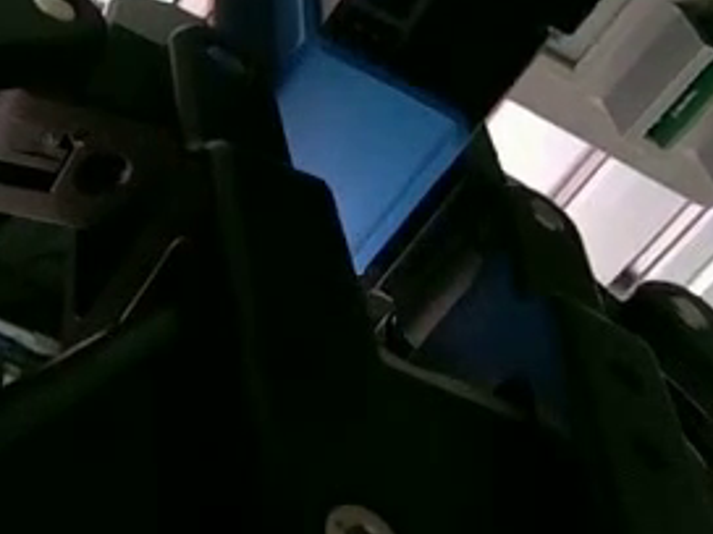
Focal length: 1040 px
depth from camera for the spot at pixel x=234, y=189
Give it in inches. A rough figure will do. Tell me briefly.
The depth of the spot at pixel x=234, y=189 is 4 inches.
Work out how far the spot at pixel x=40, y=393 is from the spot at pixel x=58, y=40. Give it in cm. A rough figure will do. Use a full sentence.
The actual distance between the spot at pixel x=40, y=393 and the spot at pixel x=58, y=40 is close to 4 centimetres.
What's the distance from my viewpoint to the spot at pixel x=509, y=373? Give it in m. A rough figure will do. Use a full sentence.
The distance between the lens and the spot at pixel x=509, y=373 is 0.11 metres.
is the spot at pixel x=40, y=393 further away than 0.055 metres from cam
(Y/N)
Y.
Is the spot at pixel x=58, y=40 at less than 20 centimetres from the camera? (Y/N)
Y.
